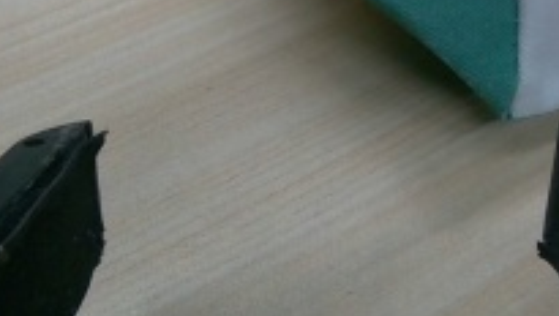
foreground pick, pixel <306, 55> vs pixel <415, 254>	pixel <415, 254>
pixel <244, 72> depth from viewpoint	159 mm
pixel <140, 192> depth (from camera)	144 mm
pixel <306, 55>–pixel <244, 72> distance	18 mm
